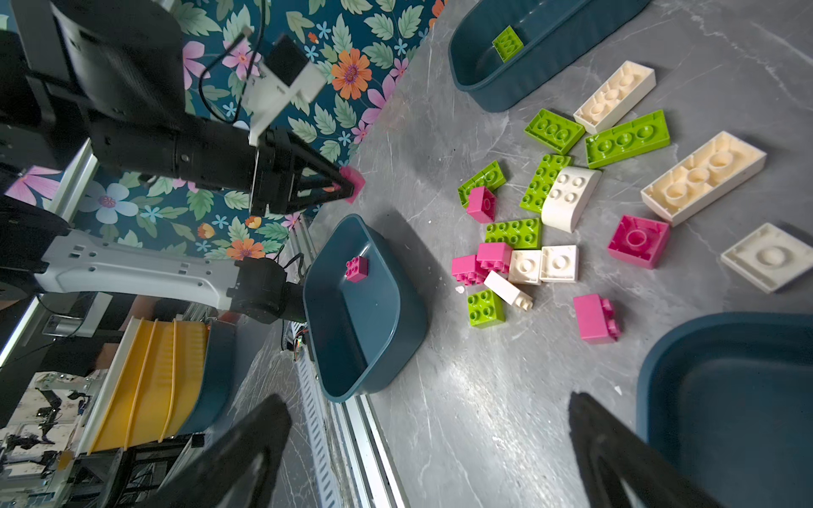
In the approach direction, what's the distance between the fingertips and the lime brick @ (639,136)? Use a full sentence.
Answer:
The along-axis distance from the fingertips to the lime brick @ (639,136) works out to 8.5 inches.
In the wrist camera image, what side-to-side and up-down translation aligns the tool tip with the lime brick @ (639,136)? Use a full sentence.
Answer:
You point straight at the lime brick @ (639,136) after moving 8.0 inches to the right and 2.1 inches up.
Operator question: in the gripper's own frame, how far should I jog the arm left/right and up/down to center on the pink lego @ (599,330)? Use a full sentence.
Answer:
Aligning the claw with the pink lego @ (599,330) in the gripper's own frame takes 5.3 inches to the right and 2.5 inches down.
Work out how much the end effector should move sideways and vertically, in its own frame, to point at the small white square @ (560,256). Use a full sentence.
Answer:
In gripper coordinates, pointing the fingers straight at the small white square @ (560,256) calls for a shift of 5.2 inches to the right and 1.8 inches down.
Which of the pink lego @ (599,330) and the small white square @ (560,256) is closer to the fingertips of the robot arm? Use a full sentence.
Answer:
Checking the pink lego @ (599,330) against the small white square @ (560,256), the one nearer my gripper is the pink lego.
